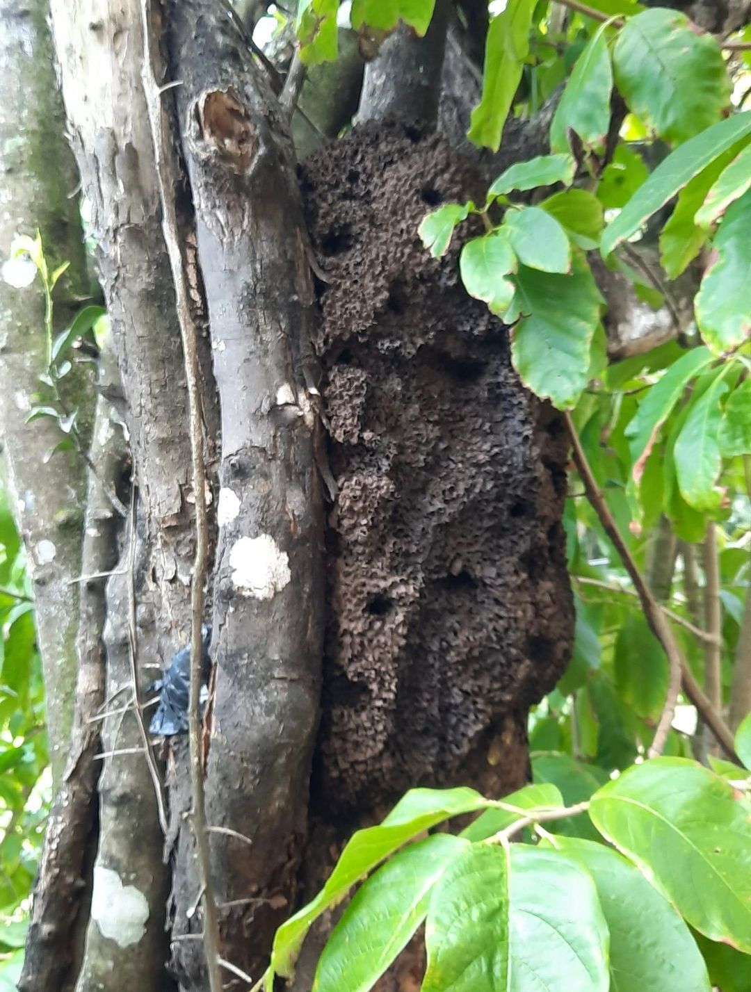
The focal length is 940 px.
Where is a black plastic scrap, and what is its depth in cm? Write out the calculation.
Location: (178, 689)
Endpoints: (158, 736), (204, 623)
Size in the image = √((204 − 158)² + (736 − 623)²) = 122 px
True size ≈ 7.4 cm
Distance from the camera = focal length × true size ÷ size in the image = 940 × 7.4 ÷ 122 = 57.0 cm
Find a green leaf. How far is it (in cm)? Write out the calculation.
Location: (368, 858)
Endpoints: (271, 957), (469, 789)
Size in the image = √((469 − 271)² + (957 − 789)²) = 260 px
True size ≈ 10.9 cm
Distance from the camera = focal length × true size ÷ size in the image = 940 × 10.9 ÷ 260 = 39.4 cm
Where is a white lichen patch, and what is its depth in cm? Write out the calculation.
Location: (118, 908)
Endpoints: (98, 865), (134, 942)
Size in the image = √((134 − 98)² + (942 − 865)²) = 85 px
True size ≈ 5.1 cm
Distance from the camera = focal length × true size ÷ size in the image = 940 × 5.1 ÷ 85 = 56.4 cm
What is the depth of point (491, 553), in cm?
59.7
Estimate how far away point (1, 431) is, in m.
0.739
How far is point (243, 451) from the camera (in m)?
0.566
